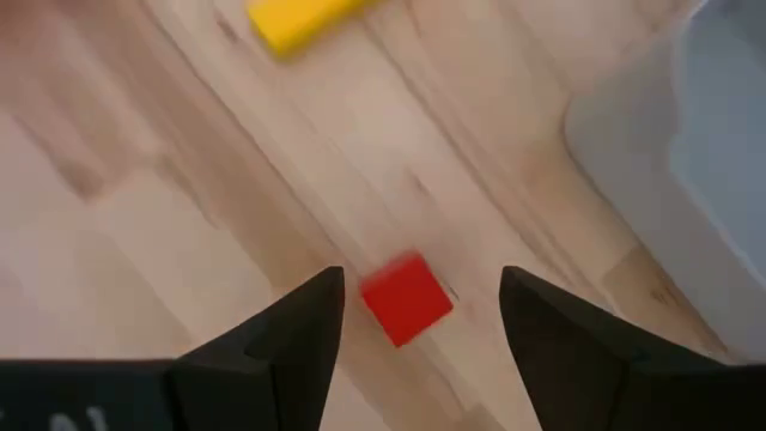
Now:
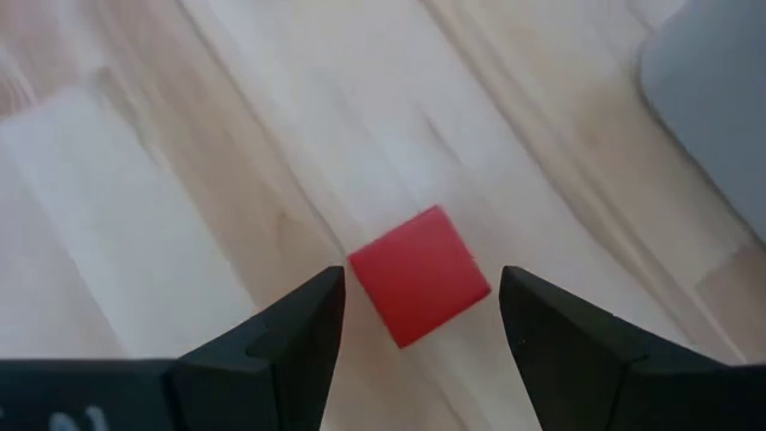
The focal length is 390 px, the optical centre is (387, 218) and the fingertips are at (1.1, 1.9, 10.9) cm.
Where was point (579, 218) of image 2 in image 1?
[525, 242]
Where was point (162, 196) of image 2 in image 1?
[221, 248]
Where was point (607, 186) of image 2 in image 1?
[543, 216]
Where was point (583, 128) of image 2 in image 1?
[525, 173]
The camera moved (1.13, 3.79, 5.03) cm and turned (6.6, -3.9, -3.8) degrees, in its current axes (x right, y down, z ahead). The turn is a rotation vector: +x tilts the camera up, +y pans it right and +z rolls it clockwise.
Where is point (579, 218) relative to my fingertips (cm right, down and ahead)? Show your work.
Same point in image 1: (525, 242)
Lens distortion: small
With the camera's turn undone = (525, 242) rotated by (-6.6, 3.9, 3.8) degrees = (555, 299)
Disparity in y = 299 - 218 = 81 px
Pixels from centre = 299 - 218 = 81 px
Depth = (focal length × move down - pixels from centre × move ahead) / disparity = (390 × 3.79 - 81 × 5.03) / 81 = (1478.1 - 407.43) / 81 = 1070.67 / 81 = 13.2 cm
Right of the camera = (x - centre x) × depth / focal length = (579 - 387) × 13.2 / 390 = 6.5 cm
Down from the camera = (y - centre y) × depth / focal length = (218 - 218) × 13.2 / 390 = 0.0 cm
From the fingertips = (right, down, depth) - fingertips = (6.5, 0.0, 13.2) - (1.1, 1.9, 10.9) = (5.4, -1.9, 2.3) cm
Would the fingertips close on that exact spot? no
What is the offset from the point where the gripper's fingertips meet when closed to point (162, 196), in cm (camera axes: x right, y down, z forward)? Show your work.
Same point in image 1: (221, 248)
Lens distortion: small
With the camera's turn undone = (221, 248) rotated by (-6.6, 3.9, 3.8) degrees = (246, 282)
Disparity in y = 282 - 196 = 86 px
Pixels from centre = 282 - 218 = 64 px
Depth = (focal length × move down - pixels from centre × move ahead) / disparity = (390 × 3.79 - 64 × 5.03) / 86 = (1478.1 - 321.92) / 86 = 1156.18 / 86 = 13.4 cm
Right of the camera = (x - centre x) × depth / focal length = (162 - 387) × 13.4 / 390 = -7.7 cm
Down from the camera = (y - centre y) × depth / focal length = (196 - 218) × 13.4 / 390 = -0.8 cm
From the fingertips = (right, down, depth) - fingertips = (-7.7, -0.8, 13.4) - (1.1, 1.9, 10.9) = (-8.8, -2.7, 2.5) cm
Would the fingertips close on that exact spot? no
